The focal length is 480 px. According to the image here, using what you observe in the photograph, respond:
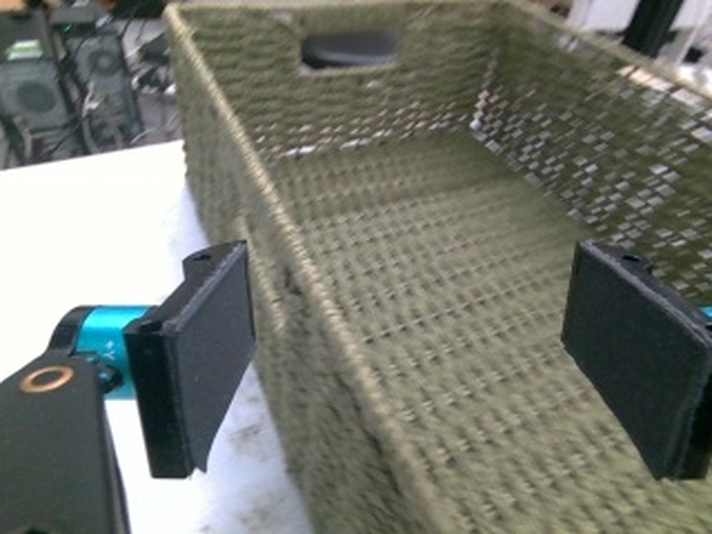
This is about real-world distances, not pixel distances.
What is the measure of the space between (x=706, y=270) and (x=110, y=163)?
44.3 centimetres

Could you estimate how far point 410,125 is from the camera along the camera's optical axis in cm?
41.7

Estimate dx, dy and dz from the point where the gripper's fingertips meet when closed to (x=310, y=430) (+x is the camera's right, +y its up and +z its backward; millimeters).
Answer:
(-29, -52, -62)

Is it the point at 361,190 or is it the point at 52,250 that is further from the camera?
the point at 361,190

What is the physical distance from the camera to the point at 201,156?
0.911 ft

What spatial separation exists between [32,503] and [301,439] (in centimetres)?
15.0

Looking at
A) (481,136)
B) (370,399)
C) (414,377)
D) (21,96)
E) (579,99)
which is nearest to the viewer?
(370,399)

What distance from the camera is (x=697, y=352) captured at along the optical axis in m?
0.07

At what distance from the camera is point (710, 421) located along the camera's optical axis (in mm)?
72

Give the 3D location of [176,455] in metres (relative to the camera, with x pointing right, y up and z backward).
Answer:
(-0.028, -0.029, -0.075)

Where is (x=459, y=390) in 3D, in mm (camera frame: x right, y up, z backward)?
(54, -64, -249)

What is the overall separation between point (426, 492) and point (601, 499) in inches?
6.10

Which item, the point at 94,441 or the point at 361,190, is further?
the point at 361,190

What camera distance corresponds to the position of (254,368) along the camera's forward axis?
0.25m

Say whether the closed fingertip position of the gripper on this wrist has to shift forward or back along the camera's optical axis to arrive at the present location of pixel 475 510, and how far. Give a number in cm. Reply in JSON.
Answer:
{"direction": "forward", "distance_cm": 9.4}

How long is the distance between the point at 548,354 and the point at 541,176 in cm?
17.3

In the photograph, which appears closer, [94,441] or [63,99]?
[94,441]

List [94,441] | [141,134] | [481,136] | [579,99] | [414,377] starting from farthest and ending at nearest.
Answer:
[141,134], [481,136], [579,99], [414,377], [94,441]

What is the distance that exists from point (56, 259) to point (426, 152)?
287mm

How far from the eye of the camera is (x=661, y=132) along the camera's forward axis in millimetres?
294

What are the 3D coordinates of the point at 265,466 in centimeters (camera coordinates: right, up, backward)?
(-4.0, -8.9, -21.6)

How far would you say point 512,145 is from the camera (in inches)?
15.93

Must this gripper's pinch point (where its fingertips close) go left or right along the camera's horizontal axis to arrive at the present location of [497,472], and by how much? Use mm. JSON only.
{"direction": "right", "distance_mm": 53}

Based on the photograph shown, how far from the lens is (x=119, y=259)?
0.30 metres

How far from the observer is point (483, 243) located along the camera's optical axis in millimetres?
335

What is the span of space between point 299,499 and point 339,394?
0.308ft

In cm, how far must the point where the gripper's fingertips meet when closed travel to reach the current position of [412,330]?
16.7
